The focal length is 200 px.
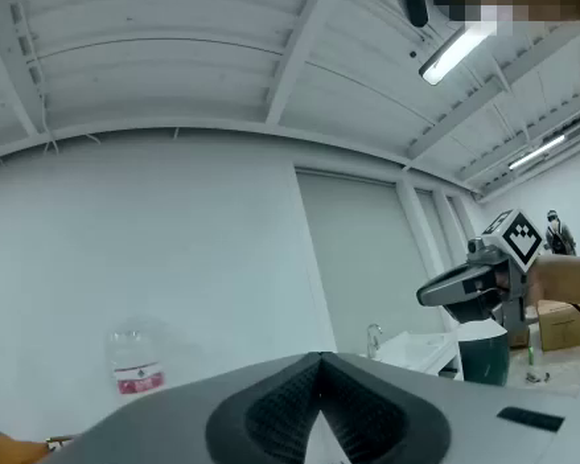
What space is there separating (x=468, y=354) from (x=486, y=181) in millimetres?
3206

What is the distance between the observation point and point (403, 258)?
1805 mm

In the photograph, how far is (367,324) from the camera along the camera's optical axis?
139.9 cm

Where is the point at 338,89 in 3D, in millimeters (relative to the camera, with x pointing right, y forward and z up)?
(372, 1453, 1197)

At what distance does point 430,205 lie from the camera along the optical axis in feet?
7.642

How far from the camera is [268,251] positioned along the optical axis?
51.63 inches

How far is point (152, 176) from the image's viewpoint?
1300 mm

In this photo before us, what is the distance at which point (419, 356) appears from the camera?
1006mm

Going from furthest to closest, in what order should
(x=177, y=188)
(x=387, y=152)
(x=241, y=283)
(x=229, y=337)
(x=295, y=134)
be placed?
(x=387, y=152) → (x=295, y=134) → (x=177, y=188) → (x=241, y=283) → (x=229, y=337)

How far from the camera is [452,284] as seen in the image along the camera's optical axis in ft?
0.684

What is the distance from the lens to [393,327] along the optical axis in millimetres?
1444

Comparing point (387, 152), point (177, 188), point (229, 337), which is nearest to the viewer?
point (229, 337)

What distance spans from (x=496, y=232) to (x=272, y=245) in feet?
3.993

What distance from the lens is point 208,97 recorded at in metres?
1.402

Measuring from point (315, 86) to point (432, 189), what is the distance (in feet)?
7.018

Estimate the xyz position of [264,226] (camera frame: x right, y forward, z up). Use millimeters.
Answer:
(-174, 1381, 38)

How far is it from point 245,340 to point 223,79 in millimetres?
1784

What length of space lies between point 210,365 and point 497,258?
1241 millimetres

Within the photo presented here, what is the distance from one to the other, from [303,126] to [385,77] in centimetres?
82.3

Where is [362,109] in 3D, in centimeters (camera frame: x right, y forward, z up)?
(63.3, 161.9, 114.6)

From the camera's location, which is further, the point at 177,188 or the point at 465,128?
the point at 465,128

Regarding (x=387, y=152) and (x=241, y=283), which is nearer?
(x=241, y=283)
